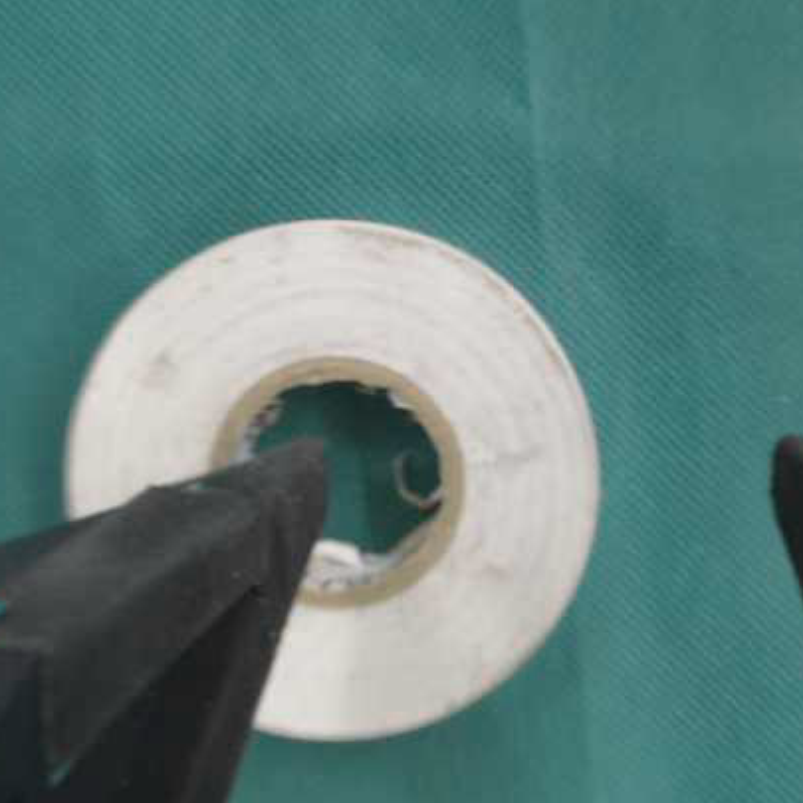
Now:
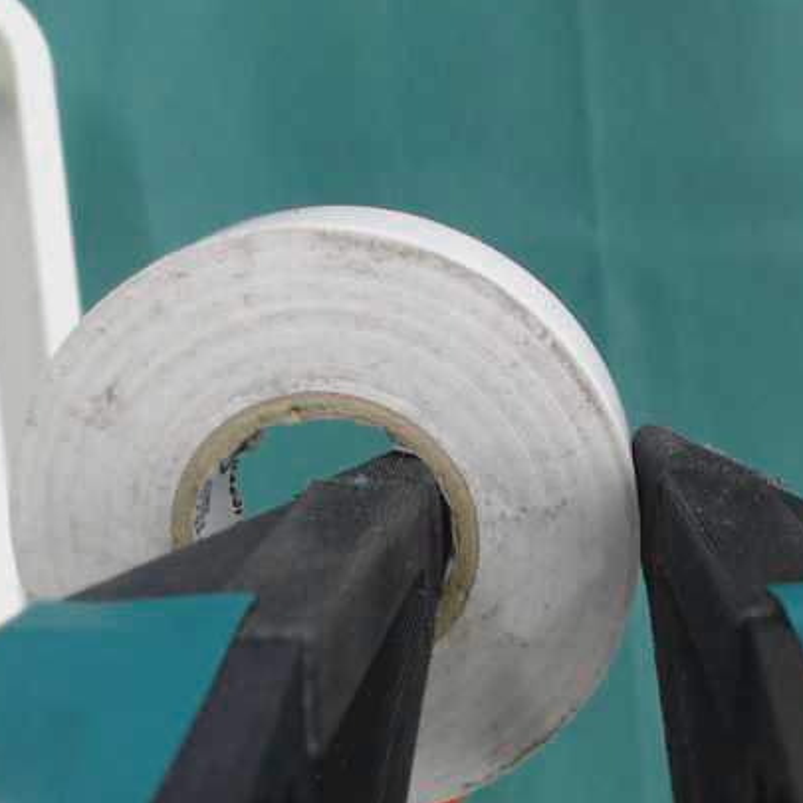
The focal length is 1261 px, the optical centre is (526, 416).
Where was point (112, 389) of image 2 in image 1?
moved
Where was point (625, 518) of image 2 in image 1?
moved
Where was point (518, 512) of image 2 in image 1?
moved
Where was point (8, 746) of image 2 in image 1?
on the gripper
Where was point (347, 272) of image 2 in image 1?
moved
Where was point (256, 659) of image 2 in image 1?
on the gripper
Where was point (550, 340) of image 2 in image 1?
moved
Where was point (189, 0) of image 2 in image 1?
out of view
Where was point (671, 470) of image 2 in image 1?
on the gripper
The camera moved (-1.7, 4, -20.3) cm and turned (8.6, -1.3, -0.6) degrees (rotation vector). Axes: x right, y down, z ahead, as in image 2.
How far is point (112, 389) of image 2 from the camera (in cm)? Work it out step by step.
In image 1: it moved, so can't triangulate
Depth by eye ≈ 14.0 cm
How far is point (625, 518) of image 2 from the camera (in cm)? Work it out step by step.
In image 1: it moved, so can't triangulate
Depth by eye ≈ 14.8 cm
